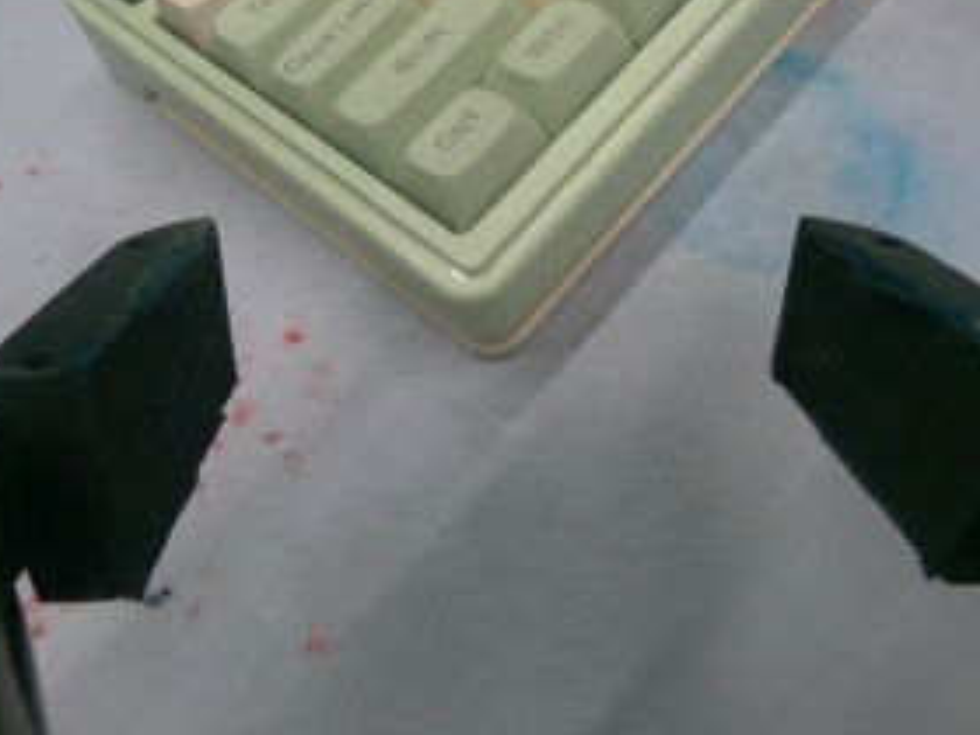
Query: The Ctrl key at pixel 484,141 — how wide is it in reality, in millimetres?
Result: 22 millimetres or so.
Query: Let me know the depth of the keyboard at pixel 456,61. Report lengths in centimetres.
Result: Close to 13.3 centimetres.
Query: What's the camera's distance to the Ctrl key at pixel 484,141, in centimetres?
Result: The Ctrl key at pixel 484,141 sits about 12.3 centimetres away.
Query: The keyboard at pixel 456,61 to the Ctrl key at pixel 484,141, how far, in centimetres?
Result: Around 2.0 centimetres, point to point.
